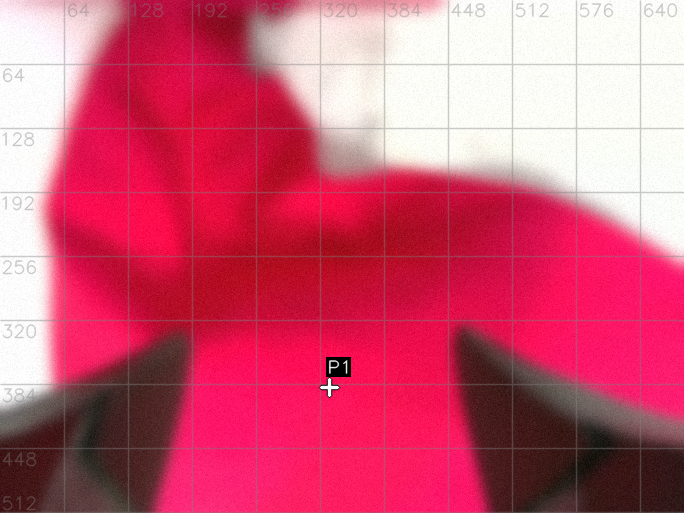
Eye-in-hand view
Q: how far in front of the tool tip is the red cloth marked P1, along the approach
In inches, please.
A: about 1.5 in
